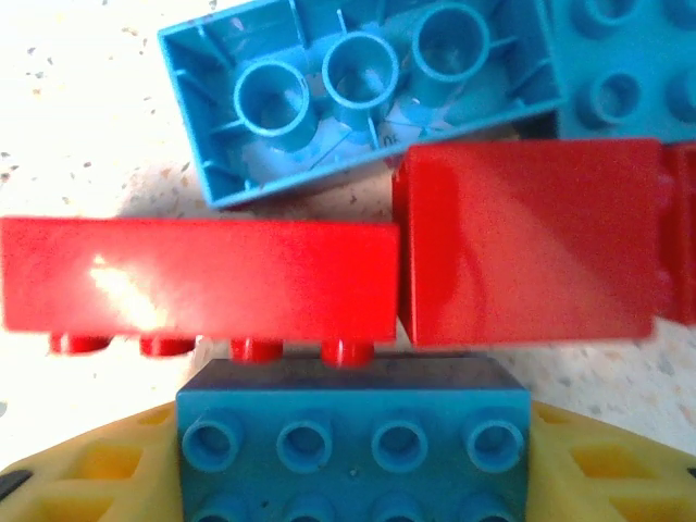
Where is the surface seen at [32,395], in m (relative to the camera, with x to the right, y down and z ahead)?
(-0.076, 0.031, 0.101)

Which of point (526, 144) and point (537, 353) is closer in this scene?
point (526, 144)

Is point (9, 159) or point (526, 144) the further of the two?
point (9, 159)

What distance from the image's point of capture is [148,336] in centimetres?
6.9

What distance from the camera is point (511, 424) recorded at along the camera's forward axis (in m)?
0.072

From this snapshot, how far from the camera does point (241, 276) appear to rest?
67 millimetres

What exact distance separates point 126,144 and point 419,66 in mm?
67

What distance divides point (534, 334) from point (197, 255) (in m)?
0.054

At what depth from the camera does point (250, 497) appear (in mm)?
75

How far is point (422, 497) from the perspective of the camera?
75mm

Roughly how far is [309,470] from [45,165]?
89mm

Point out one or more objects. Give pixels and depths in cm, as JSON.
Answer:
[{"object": "light blue brick", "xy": [348, 434], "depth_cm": 7.5}, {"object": "long red brick", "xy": [197, 277], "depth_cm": 6.8}]

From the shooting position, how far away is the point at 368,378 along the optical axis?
80 millimetres

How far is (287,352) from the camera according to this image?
0.318ft

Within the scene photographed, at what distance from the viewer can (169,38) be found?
7.2 cm

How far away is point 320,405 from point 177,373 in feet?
0.141

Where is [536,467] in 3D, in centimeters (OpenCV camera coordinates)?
(3.0, 3.3, 6.8)
